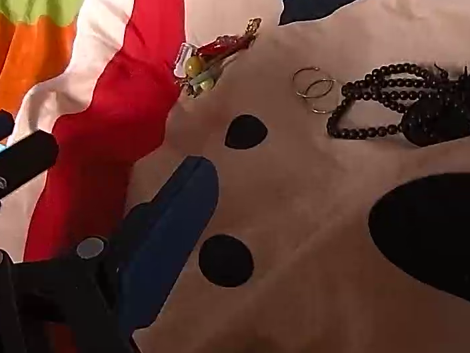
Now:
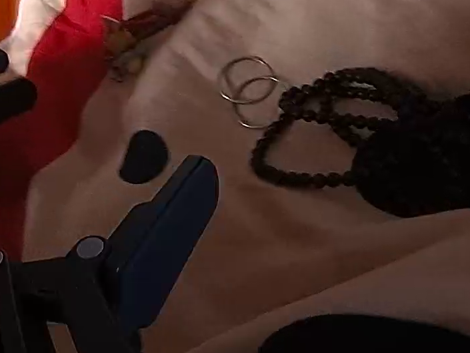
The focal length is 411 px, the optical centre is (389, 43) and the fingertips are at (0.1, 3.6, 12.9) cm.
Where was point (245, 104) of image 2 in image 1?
[312, 98]
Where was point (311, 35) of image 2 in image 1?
[357, 47]
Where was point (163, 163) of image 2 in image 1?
[261, 136]
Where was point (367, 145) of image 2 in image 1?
[410, 110]
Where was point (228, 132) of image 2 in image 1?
[304, 116]
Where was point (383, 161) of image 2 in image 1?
[422, 118]
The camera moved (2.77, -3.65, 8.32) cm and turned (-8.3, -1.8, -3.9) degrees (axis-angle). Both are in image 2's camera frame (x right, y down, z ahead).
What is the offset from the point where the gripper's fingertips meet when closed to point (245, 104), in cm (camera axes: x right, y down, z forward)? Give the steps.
In image 1: (312, 98)
Lens distortion: too large to triangulate
Depth ~ 19.6 cm
Right of the camera ~ -7.2 cm
Down from the camera ~ 3.1 cm
Offset = (right, down, depth) - fingertips = (-7.2, 3.1, 19.6) - (0.1, 3.6, 12.9) = (-7.3, -0.5, 6.7) cm
Would the fingertips close on that exact spot? no
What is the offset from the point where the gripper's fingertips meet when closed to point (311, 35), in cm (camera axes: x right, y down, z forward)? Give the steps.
In image 1: (357, 47)
Lens distortion: small
Corrected for the turn = (357, 47) rotated by (8.3, 1.8, 3.9) degrees = (372, -15)
Disparity in x = 372 - 311 = 61 px
Pixels from centre = 372 - 389 = -17 px
Depth = (focal length * move right - pixels from centre * move ahead) / disparity = (411 * 2.77 - (-17) * 8.32) / 61 = (1138.47 - (-141.44)) / 61 = 1279.91 / 61 = 21.0 cm
Right of the camera = (x - centre x) * depth / focal length = (311 - 389) * 21.0 / 411 = -4.0 cm
Down from the camera = (y - centre y) * depth / focal length = (35 - 43) * 21.0 / 411 = -0.4 cm
Offset = (right, down, depth) - fingertips = (-4.0, -0.4, 21.0) - (0.1, 3.6, 12.9) = (-4.1, -4.0, 8.1) cm
Would the fingertips close on that exact spot? no
